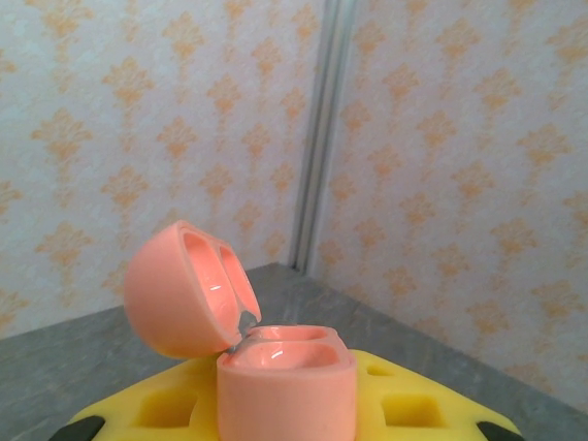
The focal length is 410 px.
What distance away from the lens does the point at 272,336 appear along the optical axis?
82 mm

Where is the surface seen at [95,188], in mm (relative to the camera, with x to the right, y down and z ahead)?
(-232, -37, 467)

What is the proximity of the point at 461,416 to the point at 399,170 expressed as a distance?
1.988 feet

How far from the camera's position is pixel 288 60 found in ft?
2.082

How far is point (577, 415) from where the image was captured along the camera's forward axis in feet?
1.501

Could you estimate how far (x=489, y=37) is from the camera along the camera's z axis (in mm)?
540

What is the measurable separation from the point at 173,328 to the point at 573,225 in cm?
57.3

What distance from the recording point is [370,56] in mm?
652

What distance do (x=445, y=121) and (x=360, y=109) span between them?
0.144 metres

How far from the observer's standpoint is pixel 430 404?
0.227ft

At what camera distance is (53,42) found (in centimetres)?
39.3

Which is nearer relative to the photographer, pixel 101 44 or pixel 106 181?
pixel 101 44

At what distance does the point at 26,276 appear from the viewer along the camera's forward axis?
1.425 ft

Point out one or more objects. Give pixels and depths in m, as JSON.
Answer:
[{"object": "salmon charging case", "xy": [285, 405], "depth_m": 0.051}]

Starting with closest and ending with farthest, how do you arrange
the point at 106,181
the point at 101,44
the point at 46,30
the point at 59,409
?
the point at 59,409 → the point at 46,30 → the point at 101,44 → the point at 106,181

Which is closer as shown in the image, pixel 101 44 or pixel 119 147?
pixel 101 44

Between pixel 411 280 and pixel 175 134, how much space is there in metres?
0.421

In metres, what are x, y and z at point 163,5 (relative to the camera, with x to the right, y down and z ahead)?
(-0.151, -0.248, 0.464)
